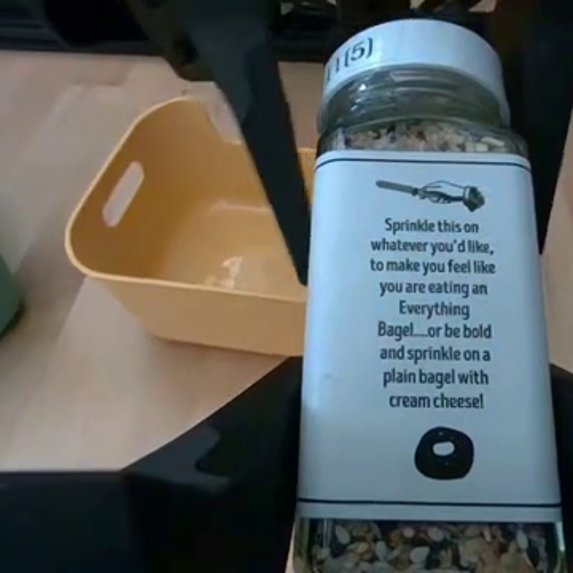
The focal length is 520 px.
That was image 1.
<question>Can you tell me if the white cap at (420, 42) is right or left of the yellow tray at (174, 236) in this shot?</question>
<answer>right</answer>
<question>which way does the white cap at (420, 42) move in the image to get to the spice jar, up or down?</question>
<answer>down</answer>
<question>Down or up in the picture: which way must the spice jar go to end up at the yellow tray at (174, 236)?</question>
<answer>up</answer>
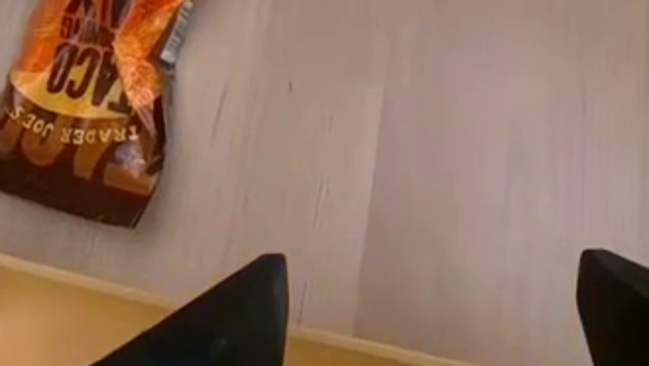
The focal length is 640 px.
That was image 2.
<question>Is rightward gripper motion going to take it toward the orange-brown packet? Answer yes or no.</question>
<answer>No.</answer>
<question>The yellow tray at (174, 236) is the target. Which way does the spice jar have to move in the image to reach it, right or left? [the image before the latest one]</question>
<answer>left</answer>
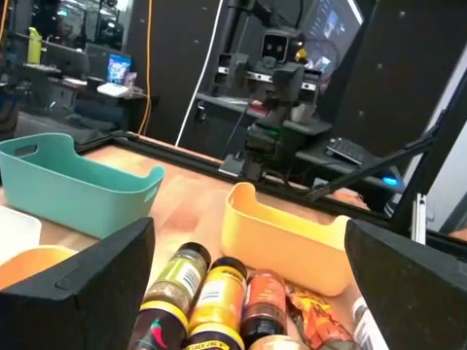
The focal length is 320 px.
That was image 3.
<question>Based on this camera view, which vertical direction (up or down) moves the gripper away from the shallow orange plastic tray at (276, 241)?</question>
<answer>up</answer>
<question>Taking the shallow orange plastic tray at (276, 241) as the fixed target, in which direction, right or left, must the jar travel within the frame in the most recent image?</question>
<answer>right</answer>
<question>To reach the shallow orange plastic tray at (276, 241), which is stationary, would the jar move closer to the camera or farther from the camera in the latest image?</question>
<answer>farther</answer>
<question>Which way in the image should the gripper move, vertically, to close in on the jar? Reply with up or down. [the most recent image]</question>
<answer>down</answer>
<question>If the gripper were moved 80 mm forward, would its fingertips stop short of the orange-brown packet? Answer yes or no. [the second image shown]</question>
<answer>Yes.</answer>
